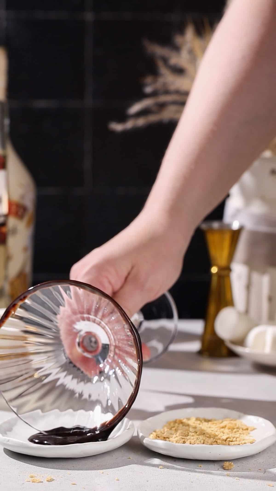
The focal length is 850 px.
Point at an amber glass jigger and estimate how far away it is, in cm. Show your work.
Position in the image: (219, 281)
Edge pixels: (213, 356), (223, 222)
Apparent size = sqrt((223 - 213)**2 + (356 - 222)**2) = 134 px
Physical size ~ 11.3 cm
Depth = focal length * physical size / apparent size = 850 * 11.3 / 134 = 71.7 cm
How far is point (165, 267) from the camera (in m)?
0.592
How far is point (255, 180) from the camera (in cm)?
78.1
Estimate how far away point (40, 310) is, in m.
0.504
